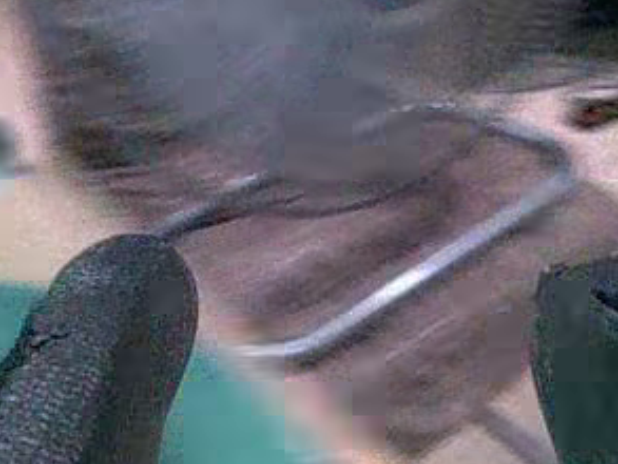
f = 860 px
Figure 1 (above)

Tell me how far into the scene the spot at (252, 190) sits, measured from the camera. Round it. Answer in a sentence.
It's roughly 75 centimetres from the lens.
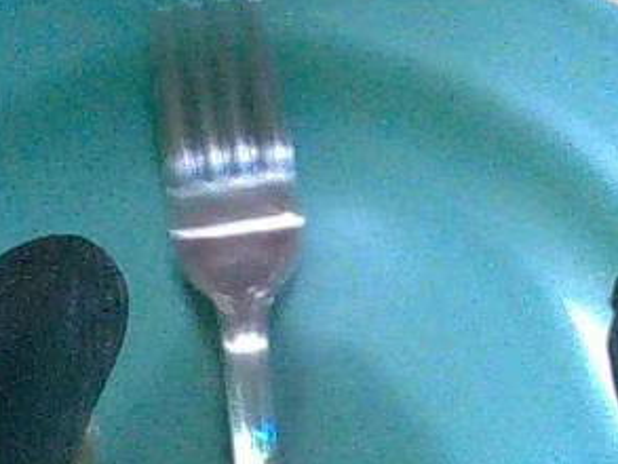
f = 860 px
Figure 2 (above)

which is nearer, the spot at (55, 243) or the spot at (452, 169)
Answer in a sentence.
The spot at (55, 243) is closer to the camera.
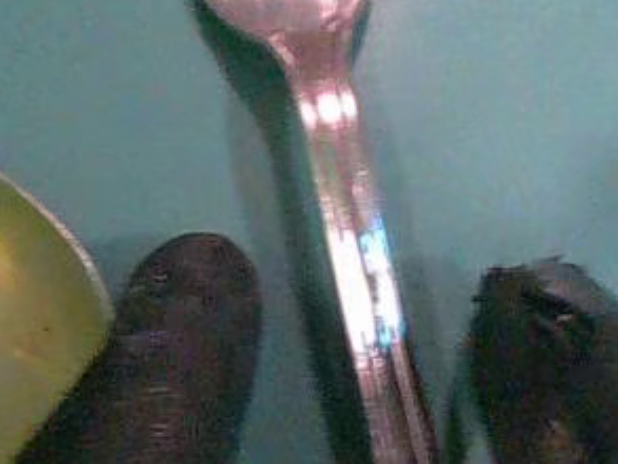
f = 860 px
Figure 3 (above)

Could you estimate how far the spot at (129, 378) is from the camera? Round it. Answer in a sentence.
The camera is 8 centimetres from the spot at (129, 378).
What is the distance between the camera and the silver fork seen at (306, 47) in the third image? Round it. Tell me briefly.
Close to 10 centimetres.
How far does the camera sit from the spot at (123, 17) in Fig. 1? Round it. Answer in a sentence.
I'd estimate 50 centimetres.
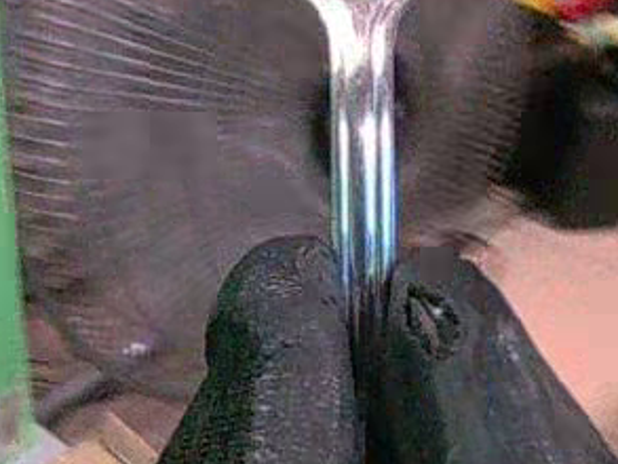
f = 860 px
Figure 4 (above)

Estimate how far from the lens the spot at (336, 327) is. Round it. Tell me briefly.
About 8 centimetres.
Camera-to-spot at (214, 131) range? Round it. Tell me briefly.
Roughly 49 centimetres.
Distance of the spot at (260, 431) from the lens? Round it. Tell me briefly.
Approximately 6 centimetres.
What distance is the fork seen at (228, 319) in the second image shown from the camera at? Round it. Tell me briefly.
15 centimetres from the camera.
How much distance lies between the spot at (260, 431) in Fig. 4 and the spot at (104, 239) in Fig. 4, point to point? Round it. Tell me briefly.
Looks like 44 centimetres.
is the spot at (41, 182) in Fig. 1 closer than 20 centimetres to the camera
no
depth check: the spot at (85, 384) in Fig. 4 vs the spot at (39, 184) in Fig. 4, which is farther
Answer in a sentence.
That's the spot at (85, 384) in Fig. 4.
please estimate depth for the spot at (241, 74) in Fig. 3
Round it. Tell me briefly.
11 centimetres from the camera.
